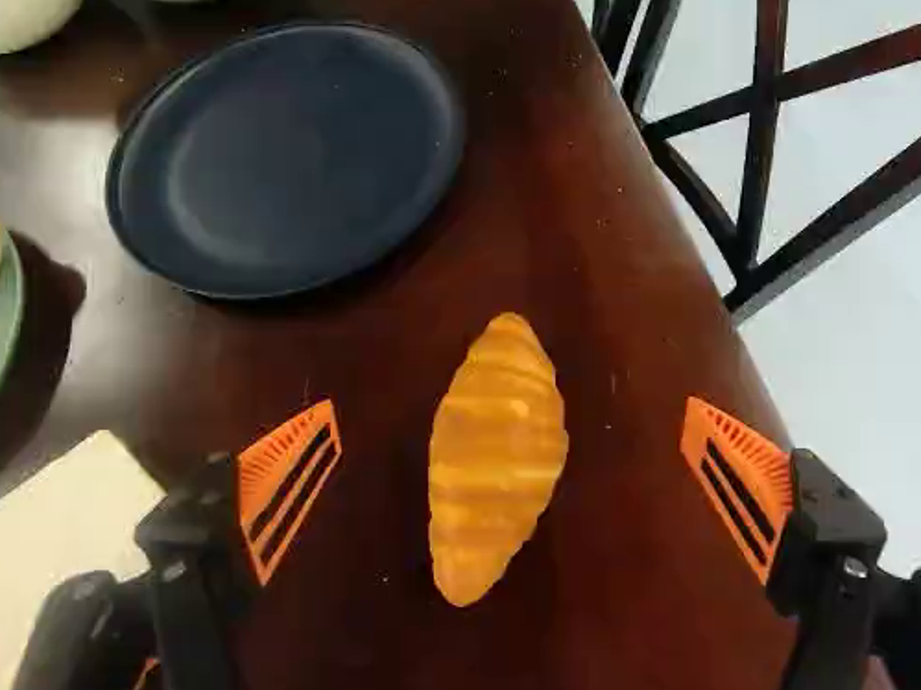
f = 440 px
To place the round dark plate at (294, 152) at the golden-brown ridged croissant, the robot would have to move it horizontally to the right in the image.
the depth move for the golden-brown ridged croissant to reach the round dark plate at (294, 152), relative to the camera, is farther
The vertical direction in the picture that takes the round dark plate at (294, 152) to the golden-brown ridged croissant is down.
